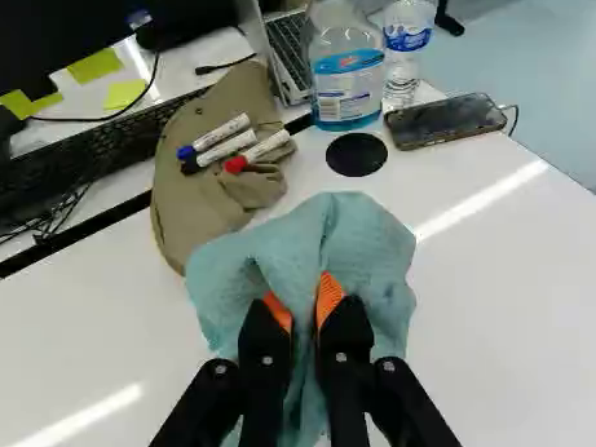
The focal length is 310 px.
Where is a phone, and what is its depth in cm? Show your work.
Pixel: (468, 114)
Opposite edges: (391, 132), (499, 108)
Apparent size = √((499 - 391)² + (132 - 108)²) = 111 px
Real size ≈ 16.4 cm
Distance from the camera = focal length × real size / apparent size = 310 × 16.4 / 111 = 45.8 cm
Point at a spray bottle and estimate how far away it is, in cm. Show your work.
Pixel: (345, 45)
Opposite edges: (307, 21), (370, 21)
Apparent size = 370 - 307 = 63 px
Real size ≈ 7.9 cm
Distance from the camera = focal length × real size / apparent size = 310 × 7.9 / 63 = 38.9 cm
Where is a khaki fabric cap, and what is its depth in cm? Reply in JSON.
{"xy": [207, 204], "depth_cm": 41.4}
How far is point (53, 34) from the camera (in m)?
0.405
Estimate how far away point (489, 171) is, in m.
0.410
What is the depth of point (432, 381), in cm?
28.9
